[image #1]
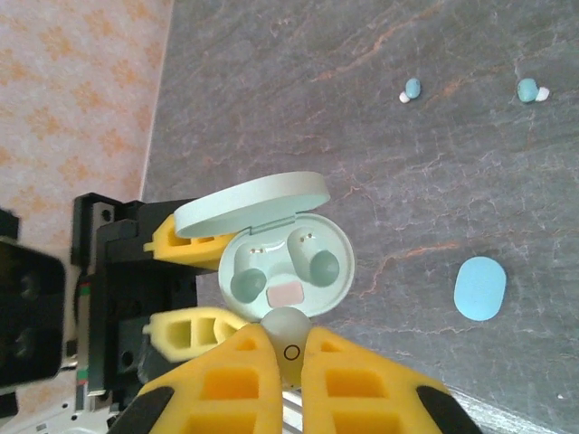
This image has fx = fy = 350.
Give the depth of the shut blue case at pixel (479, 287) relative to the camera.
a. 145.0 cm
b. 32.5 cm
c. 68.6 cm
b.
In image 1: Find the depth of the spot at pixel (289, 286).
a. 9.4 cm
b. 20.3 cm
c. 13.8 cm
c.
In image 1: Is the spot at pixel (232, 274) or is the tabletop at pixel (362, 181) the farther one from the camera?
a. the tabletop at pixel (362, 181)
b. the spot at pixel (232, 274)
a.
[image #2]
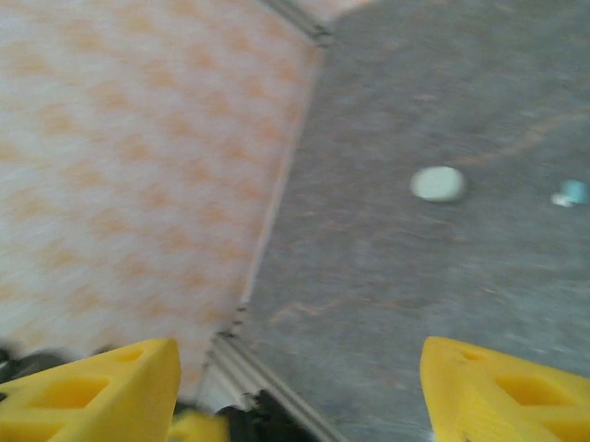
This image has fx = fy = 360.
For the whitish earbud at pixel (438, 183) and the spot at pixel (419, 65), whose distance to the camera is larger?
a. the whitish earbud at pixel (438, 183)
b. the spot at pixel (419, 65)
b.
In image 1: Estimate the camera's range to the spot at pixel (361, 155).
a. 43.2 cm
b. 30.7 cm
a.
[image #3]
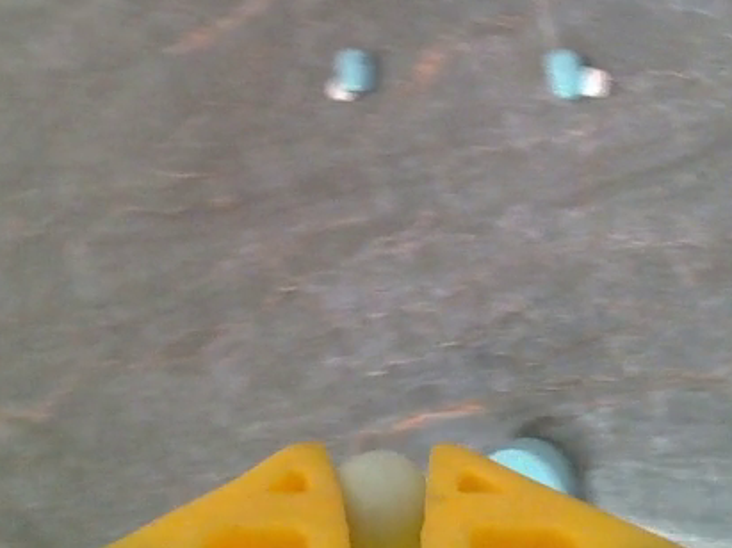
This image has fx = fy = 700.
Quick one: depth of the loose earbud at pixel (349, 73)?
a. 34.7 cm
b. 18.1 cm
a.
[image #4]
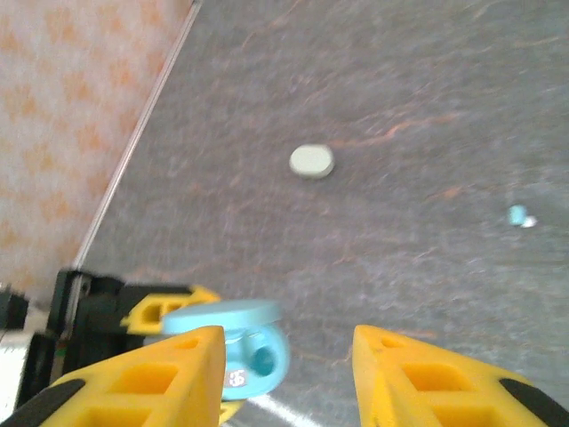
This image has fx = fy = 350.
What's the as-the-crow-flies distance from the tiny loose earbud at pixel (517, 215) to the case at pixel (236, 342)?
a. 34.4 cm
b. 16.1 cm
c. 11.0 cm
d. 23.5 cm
a.
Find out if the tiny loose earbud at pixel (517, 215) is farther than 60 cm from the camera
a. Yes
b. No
b.
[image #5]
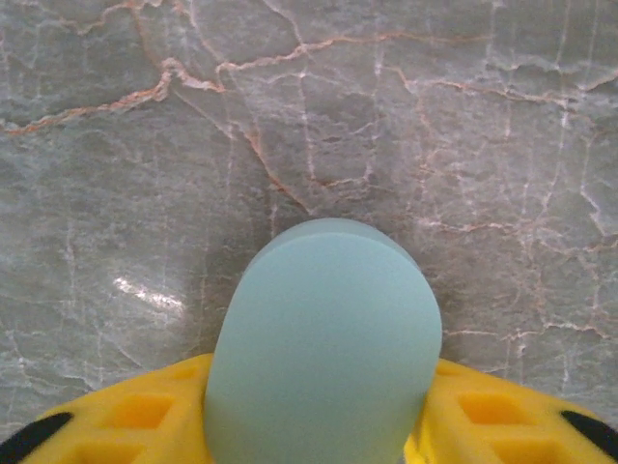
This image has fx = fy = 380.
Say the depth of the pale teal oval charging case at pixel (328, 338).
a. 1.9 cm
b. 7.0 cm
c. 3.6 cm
b.
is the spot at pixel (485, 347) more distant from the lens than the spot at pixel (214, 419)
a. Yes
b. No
a.
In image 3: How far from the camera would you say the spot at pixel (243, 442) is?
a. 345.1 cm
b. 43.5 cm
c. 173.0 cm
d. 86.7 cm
b.
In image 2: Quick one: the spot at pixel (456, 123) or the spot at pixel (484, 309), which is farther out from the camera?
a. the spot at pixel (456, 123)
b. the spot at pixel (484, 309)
a.
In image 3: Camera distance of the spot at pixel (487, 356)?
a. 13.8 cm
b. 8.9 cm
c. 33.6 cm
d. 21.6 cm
c.
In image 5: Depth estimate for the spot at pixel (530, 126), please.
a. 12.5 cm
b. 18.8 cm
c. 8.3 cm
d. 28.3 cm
c.
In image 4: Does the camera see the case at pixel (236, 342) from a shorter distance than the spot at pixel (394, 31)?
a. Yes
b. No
a.
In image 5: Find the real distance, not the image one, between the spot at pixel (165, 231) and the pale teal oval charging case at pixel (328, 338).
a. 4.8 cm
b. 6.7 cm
a.
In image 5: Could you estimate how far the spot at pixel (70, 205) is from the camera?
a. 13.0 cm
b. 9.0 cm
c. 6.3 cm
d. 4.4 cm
b.
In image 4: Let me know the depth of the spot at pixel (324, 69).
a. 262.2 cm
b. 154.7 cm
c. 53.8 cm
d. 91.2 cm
c.
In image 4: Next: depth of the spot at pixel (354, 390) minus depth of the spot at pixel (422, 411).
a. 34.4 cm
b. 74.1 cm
a.
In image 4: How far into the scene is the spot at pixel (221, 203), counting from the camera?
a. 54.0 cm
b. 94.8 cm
a.
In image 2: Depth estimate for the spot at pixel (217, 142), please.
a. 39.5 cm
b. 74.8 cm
b.
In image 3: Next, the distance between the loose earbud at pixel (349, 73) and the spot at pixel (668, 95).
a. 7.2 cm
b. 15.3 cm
b.
